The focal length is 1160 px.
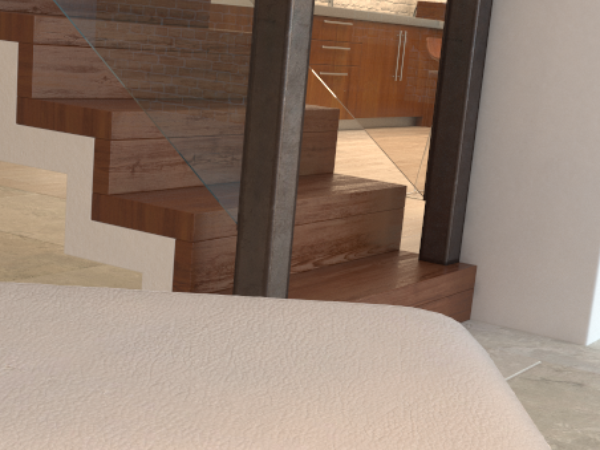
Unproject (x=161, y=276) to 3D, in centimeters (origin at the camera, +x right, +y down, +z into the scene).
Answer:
(-31, 12, 261)

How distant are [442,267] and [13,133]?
46.9 inches

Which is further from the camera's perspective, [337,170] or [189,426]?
[337,170]

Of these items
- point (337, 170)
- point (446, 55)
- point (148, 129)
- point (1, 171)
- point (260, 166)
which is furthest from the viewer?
point (337, 170)

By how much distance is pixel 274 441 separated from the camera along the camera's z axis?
78 cm

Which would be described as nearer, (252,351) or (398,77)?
(252,351)

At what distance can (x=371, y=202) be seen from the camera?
10.5 ft

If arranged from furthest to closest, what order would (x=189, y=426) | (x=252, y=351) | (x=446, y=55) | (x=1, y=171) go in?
(x=1, y=171)
(x=446, y=55)
(x=252, y=351)
(x=189, y=426)

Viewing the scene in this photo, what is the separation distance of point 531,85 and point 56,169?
128 cm

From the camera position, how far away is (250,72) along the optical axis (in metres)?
2.44

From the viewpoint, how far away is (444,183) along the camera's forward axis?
3.21 metres

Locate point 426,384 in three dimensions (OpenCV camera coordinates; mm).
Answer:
(99, 125, 897)

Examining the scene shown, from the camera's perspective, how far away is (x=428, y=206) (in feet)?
10.6

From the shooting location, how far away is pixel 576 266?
312 cm

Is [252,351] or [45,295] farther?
[45,295]

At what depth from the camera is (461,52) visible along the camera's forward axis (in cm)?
315

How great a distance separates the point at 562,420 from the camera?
246 cm

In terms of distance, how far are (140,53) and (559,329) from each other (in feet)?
4.47

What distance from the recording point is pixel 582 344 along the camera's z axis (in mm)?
3126

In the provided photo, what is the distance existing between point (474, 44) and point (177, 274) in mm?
1091

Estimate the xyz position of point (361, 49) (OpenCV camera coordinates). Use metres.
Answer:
(0.18, -0.49, 3.35)

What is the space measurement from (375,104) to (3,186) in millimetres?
2129

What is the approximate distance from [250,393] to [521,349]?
7.44 ft
